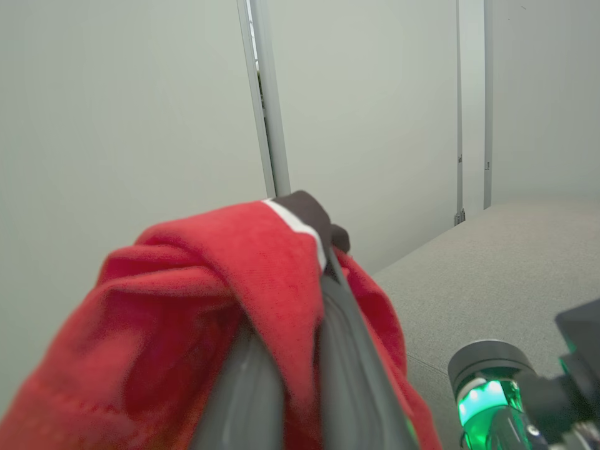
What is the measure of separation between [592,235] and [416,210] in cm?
60.5

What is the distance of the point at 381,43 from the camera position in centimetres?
92.4

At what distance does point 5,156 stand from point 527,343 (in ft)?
2.69

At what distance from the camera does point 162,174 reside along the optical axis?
61.3 cm

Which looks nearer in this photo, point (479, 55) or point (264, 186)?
point (264, 186)

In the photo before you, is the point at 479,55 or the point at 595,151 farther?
the point at 479,55

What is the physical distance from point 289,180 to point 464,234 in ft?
1.64

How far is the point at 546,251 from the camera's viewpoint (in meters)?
0.66

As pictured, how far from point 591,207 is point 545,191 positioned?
174 mm

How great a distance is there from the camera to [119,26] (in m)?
0.52

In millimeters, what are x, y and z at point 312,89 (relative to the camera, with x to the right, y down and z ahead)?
(34, -362, 802)

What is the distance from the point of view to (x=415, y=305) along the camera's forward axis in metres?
0.56

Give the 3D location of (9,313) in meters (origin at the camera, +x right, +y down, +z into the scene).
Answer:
(-0.472, 0.145, 0.495)

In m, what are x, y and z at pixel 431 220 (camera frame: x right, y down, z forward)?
(0.588, -0.022, 1.349)

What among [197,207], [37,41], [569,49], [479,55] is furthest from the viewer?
[479,55]

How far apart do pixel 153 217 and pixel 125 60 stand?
0.29 metres

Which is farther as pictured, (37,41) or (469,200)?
(469,200)

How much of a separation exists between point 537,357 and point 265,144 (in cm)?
65.5

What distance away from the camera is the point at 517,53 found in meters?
0.95

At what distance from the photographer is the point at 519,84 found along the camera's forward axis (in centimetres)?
97.7

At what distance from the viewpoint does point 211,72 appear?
636 mm

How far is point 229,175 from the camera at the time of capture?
0.71 meters

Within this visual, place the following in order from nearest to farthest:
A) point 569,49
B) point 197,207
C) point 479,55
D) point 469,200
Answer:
point 197,207 → point 569,49 → point 479,55 → point 469,200
